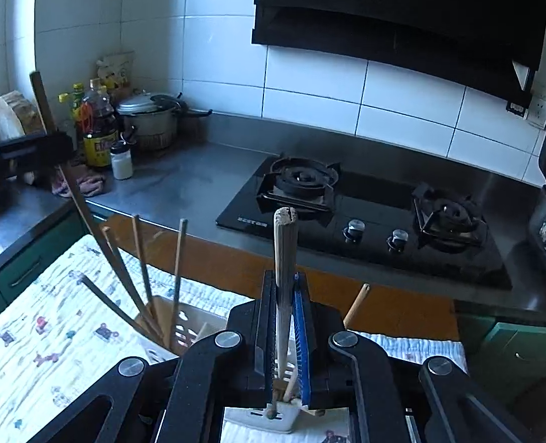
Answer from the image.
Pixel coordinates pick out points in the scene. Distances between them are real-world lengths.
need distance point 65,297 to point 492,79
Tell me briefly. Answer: ~1202 millimetres
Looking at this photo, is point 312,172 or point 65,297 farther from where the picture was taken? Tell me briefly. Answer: Point 312,172.
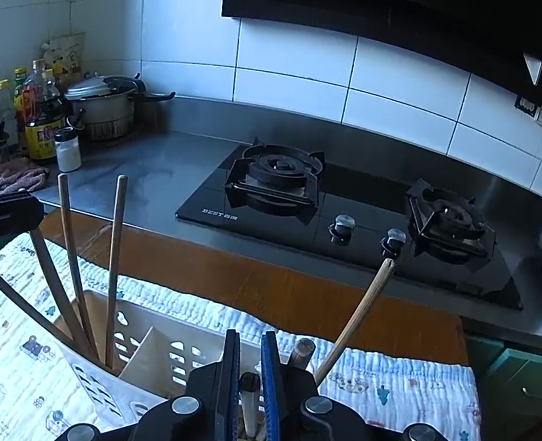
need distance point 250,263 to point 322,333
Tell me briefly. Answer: ~168 millimetres
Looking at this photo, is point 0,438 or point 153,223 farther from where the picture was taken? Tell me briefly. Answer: Point 153,223.
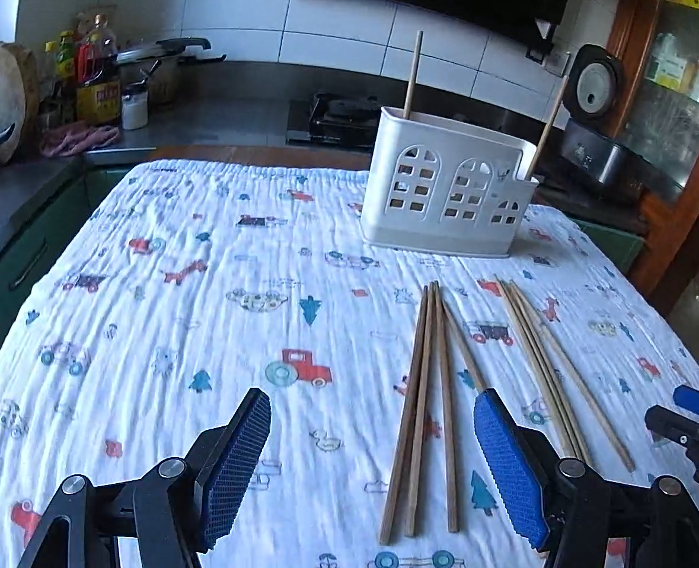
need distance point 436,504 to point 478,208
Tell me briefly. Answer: ~310 millimetres
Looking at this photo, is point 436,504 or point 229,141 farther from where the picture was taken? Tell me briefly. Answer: Point 229,141.
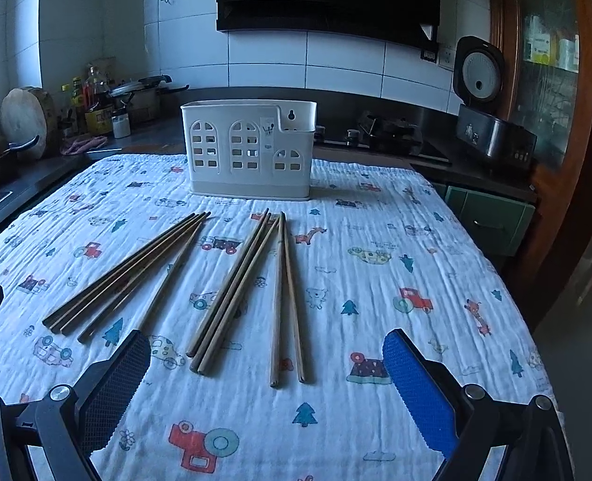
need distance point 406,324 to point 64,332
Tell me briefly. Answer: ~320 millimetres
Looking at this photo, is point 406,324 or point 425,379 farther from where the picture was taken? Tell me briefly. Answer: Point 406,324.
